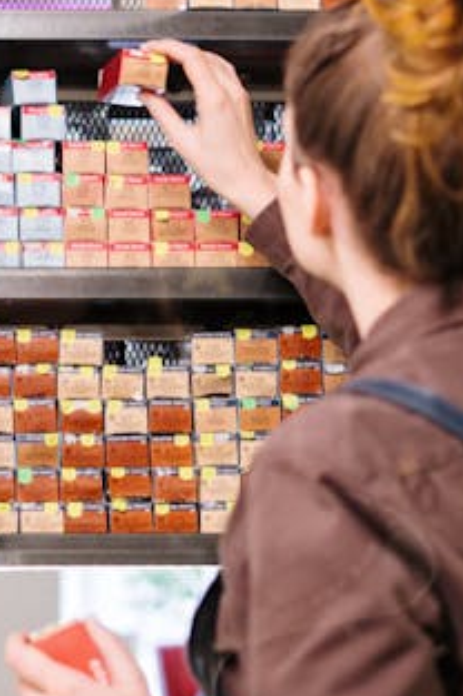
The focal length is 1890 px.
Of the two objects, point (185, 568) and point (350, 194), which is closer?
point (350, 194)

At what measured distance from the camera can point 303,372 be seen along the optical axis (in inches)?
63.8

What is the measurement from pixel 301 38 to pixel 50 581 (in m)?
0.37

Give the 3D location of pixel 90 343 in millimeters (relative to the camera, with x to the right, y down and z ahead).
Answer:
(-154, -5, 2058)

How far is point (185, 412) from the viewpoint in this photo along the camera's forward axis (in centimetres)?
202

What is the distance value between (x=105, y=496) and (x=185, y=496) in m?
0.14

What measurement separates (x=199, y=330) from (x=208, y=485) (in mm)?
206

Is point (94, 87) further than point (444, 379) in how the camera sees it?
Yes

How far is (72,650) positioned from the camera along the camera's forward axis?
0.87m

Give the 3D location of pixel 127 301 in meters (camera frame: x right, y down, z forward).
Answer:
(-0.11, -0.05, 2.07)

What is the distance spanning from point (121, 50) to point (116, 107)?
110 mm

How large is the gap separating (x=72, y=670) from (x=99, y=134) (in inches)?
50.2

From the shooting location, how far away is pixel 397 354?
2.51ft

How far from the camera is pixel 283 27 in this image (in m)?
1.35

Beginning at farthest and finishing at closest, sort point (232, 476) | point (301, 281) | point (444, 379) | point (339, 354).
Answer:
point (232, 476), point (301, 281), point (339, 354), point (444, 379)

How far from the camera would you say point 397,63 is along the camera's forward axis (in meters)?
0.77

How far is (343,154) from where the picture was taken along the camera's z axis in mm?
803

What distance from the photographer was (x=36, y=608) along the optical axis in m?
1.07

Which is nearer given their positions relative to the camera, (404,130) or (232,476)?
(404,130)

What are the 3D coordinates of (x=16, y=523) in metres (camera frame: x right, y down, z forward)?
(-0.22, 0.18, 1.96)

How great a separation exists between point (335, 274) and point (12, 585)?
0.35 meters

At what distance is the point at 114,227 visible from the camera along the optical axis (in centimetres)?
206

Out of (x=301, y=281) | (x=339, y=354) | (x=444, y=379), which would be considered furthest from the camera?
(x=301, y=281)
